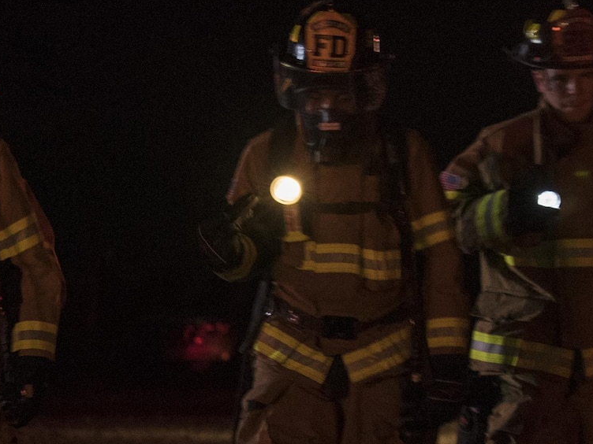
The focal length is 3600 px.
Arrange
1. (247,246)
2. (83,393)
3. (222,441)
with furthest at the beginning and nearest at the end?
(83,393)
(222,441)
(247,246)

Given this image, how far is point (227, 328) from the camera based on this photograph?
2317 inches

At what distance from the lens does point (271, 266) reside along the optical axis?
36.3 ft

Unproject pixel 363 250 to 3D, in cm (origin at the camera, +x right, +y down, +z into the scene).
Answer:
(20, 9, 1089)

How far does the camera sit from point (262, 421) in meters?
10.7

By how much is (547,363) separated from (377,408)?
94 centimetres

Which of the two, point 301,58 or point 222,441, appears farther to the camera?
point 222,441

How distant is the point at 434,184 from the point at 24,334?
1332 millimetres

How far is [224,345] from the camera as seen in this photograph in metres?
57.5

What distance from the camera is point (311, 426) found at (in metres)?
10.6

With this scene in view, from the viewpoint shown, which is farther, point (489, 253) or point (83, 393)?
point (83, 393)

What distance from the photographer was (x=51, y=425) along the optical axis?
129 feet

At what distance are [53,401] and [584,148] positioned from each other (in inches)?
1537

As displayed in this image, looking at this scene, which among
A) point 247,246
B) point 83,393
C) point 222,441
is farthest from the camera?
point 83,393

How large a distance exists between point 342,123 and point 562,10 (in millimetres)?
1297

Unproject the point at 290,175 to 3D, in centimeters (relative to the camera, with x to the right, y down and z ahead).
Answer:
(-2, -14, 1095)

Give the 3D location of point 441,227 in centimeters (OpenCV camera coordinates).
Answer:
(44, 2, 1093)

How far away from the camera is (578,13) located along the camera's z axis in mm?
11903

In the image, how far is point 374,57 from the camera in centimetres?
1103

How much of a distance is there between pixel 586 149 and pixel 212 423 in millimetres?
29204

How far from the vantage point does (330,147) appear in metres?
11.0

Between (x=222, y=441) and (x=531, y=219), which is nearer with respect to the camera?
(x=531, y=219)

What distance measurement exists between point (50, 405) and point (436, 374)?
3866cm
